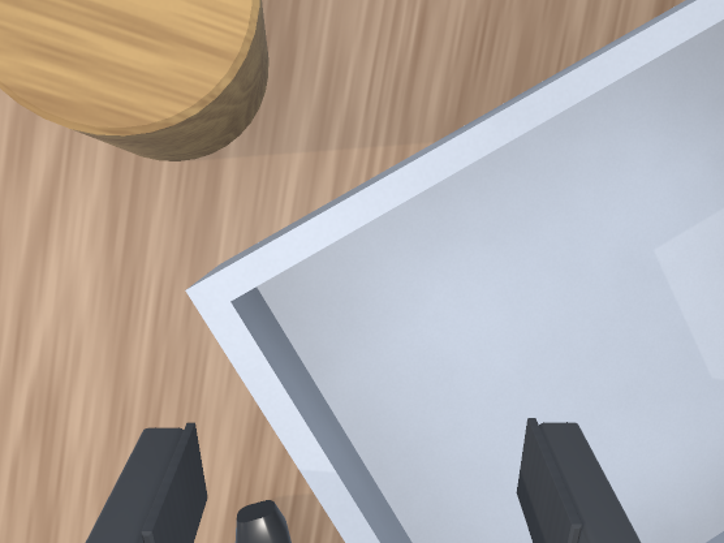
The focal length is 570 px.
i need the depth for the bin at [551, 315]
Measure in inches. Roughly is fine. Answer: roughly 6 inches
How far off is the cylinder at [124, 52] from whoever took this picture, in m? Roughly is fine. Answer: roughly 0.09 meters
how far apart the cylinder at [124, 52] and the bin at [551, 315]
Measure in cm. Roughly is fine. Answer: roughly 12 centimeters
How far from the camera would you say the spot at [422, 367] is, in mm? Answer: roughly 156 millimeters
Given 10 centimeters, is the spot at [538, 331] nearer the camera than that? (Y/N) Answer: N
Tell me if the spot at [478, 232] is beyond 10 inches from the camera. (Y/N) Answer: N
